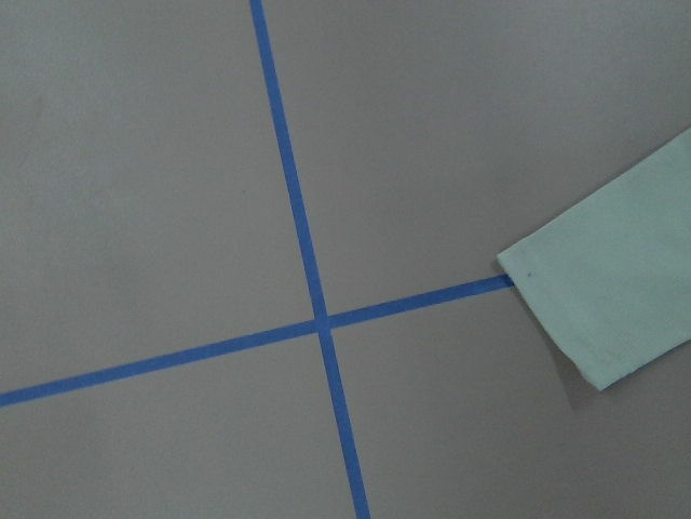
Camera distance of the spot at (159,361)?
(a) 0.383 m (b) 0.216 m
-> (a) 0.383 m
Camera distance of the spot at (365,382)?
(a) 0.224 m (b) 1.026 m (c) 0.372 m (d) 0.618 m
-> (c) 0.372 m
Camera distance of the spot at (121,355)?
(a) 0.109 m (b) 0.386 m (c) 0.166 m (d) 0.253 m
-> (b) 0.386 m
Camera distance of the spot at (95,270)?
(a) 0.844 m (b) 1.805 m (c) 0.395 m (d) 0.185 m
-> (c) 0.395 m
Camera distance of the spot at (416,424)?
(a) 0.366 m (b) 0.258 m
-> (a) 0.366 m
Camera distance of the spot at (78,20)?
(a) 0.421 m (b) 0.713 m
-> (a) 0.421 m
